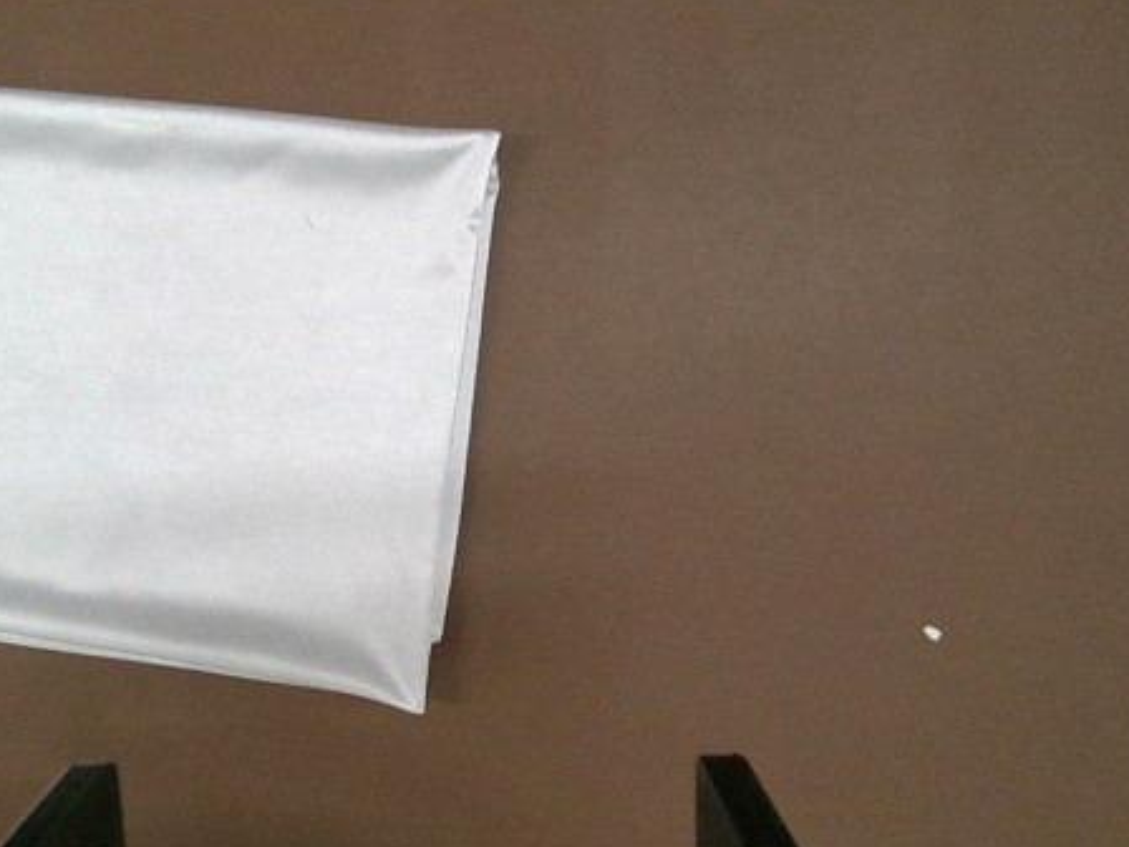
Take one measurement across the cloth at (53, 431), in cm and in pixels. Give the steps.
Physical size ≈ 34.5 cm
Endpoints: (34, 643), (83, 98)
Size in pixels = √((83 - 34)² + (643 - 98)²) = 547 px
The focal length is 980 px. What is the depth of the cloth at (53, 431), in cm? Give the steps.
Depth = focal length · physical size / size in pixels = 980 · 34.5 / 547 = 61.8 cm
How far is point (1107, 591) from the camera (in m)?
0.562
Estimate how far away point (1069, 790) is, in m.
0.568
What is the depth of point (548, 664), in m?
0.596
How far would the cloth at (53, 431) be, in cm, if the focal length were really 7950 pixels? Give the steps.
Depth = focal length · physical size / size in pixels = 7950 · 34.5 / 547 = 501.4 cm
